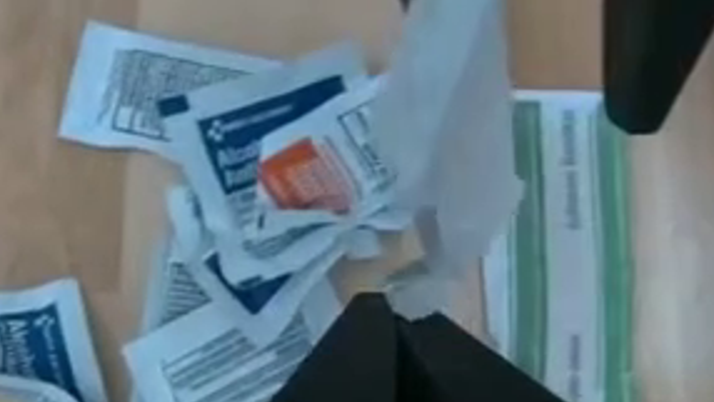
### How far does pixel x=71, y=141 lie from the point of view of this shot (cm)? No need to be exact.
That's 20 centimetres.

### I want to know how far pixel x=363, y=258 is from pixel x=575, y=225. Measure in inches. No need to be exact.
Around 2 inches.

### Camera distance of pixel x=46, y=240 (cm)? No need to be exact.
Its depth is about 20 centimetres.

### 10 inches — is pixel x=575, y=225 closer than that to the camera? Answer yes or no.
yes

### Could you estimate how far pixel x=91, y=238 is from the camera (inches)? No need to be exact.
The camera is 8 inches from pixel x=91, y=238.

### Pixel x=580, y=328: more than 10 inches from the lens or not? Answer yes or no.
no

